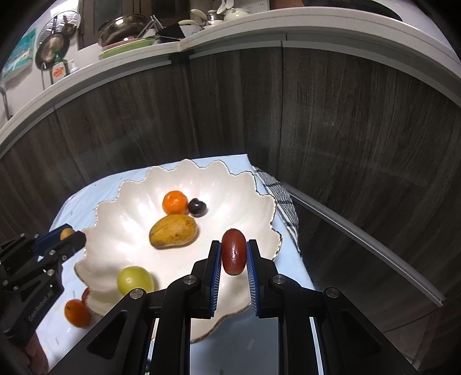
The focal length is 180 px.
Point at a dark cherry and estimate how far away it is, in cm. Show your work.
Pixel: (197, 207)
Endpoints: (188, 203), (206, 213)
Apparent span = √((206 − 188)² + (213 − 203)²) = 21 px
Real span ≈ 3.3 cm
Distance = focal length × real span ÷ apparent span = 180 × 3.3 ÷ 21 = 28.3 cm
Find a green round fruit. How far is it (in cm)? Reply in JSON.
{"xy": [134, 280], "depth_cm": 16.5}
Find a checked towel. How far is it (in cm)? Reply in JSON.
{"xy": [284, 202], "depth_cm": 30.8}
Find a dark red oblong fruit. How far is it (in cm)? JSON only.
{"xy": [233, 255], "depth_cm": 10.8}
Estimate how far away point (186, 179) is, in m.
0.306
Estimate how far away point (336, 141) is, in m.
0.258
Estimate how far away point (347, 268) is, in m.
0.363
